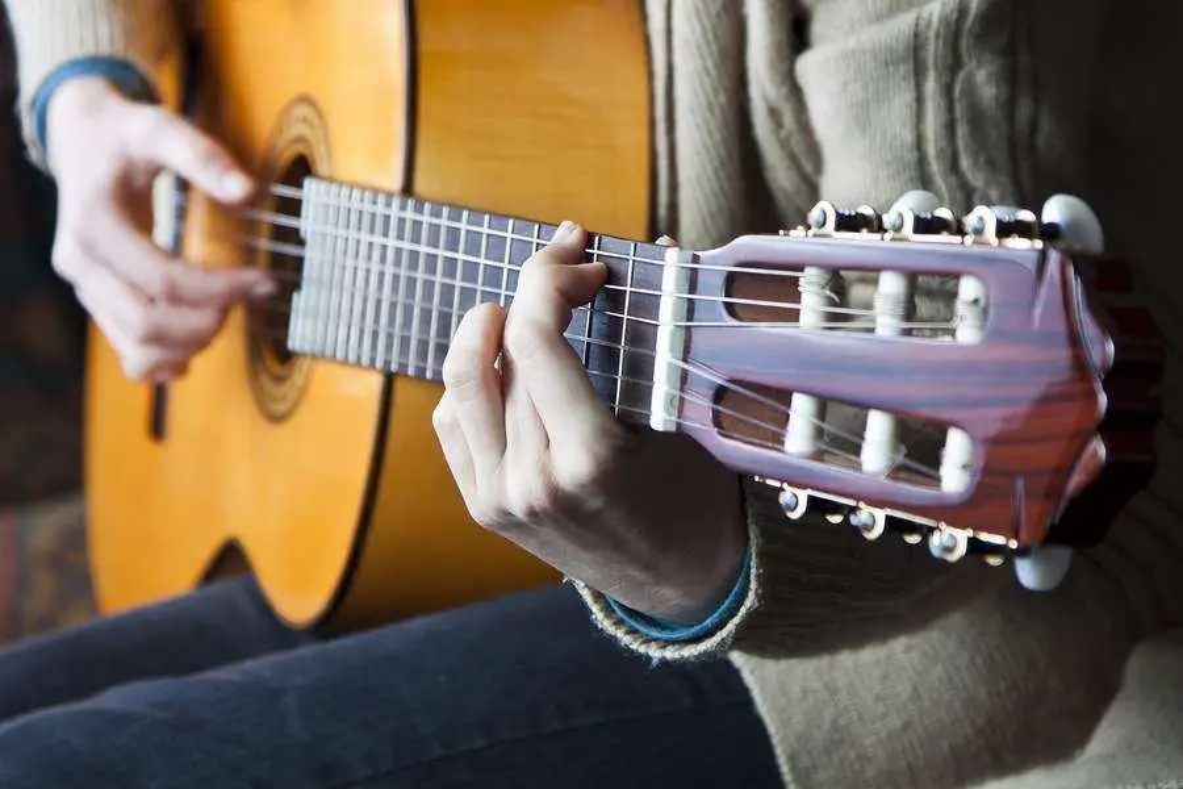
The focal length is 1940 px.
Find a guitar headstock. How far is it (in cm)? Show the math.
Pixel: (923, 374)
Edge pixels: (663, 338), (1159, 405)
Size in pixels = sqrt((1159 - 663)^2 + (405 - 338)^2) = 501 px
Actual size: about 13.7 cm
Distance = focal length * actual size / size in pixels = 1940 * 13.7 / 501 = 53.0 cm
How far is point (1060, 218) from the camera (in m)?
0.519
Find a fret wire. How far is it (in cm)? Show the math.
Pixel: (387, 292)
Edge pixels: (380, 367), (393, 197)
Size in pixels = sqrt((393 - 380)^2 + (367 - 197)^2) = 170 px
Actual size: about 6.4 cm
Distance = focal length * actual size / size in pixels = 1940 * 6.4 / 170 = 73.0 cm
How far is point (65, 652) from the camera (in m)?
0.854
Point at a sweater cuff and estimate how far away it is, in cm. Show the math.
Pixel: (689, 630)
Edge pixels: (630, 626), (747, 595)
Size in pixels = sqrt((747 - 630)^2 + (626 - 595)^2) = 121 px
Actual size: about 4.0 cm
Distance = focal length * actual size / size in pixels = 1940 * 4.0 / 121 = 64.1 cm
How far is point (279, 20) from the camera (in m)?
0.863
